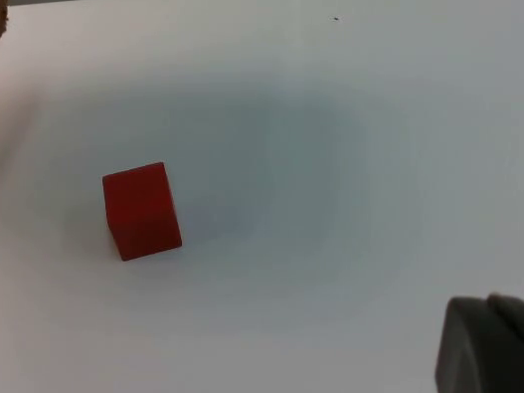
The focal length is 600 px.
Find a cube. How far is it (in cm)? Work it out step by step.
Location: (141, 210)
Endpoints: (129, 169), (151, 254)
Apparent span = √((151 − 129)² + (254 − 169)²) = 88 px
Real span ≈ 6.8 cm
Distance from the camera = focal length × real span / apparent span = 600 × 6.8 / 88 = 46.4 cm
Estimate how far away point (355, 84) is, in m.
0.605
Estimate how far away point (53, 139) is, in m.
0.575
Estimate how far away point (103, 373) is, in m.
0.414
